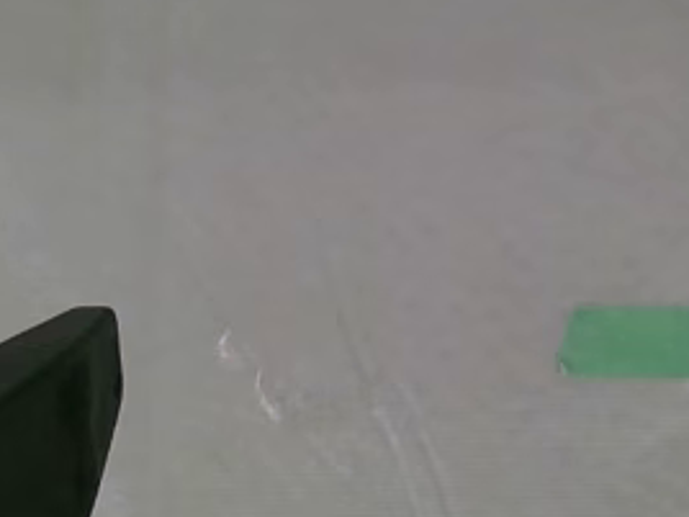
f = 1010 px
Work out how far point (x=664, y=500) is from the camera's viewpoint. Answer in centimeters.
26.1
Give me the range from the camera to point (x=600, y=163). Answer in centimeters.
27.0
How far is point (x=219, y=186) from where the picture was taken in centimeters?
27.6
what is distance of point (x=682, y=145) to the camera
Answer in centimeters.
27.0
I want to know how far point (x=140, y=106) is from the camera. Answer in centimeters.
27.9
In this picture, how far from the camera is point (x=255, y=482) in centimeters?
26.8
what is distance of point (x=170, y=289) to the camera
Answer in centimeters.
27.4
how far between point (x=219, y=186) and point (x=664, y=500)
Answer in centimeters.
14.4
